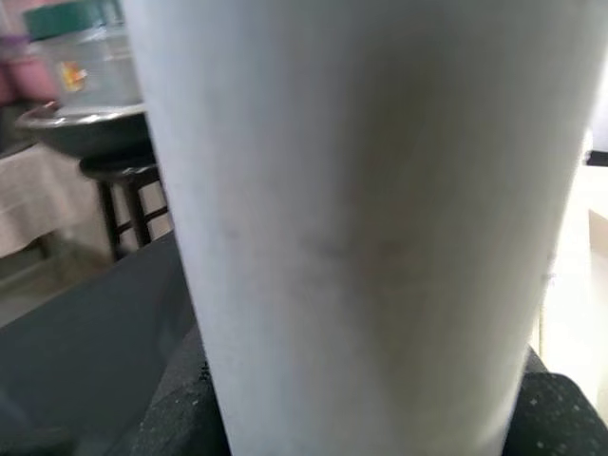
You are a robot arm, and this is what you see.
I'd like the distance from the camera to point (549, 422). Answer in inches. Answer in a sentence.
The distance from the camera to point (549, 422) is 2.4 in.
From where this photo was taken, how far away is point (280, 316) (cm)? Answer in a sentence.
Point (280, 316) appears at a camera distance of 5.4 cm.
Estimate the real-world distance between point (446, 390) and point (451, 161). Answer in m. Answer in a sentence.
Point (446, 390) and point (451, 161) sit about 0.036 m from each other.
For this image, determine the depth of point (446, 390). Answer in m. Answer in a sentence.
Relative to the camera, point (446, 390) sits at a depth of 0.058 m.
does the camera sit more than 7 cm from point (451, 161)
no
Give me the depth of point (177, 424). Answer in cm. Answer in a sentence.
Point (177, 424) has a depth from the camera of 6.0 cm.
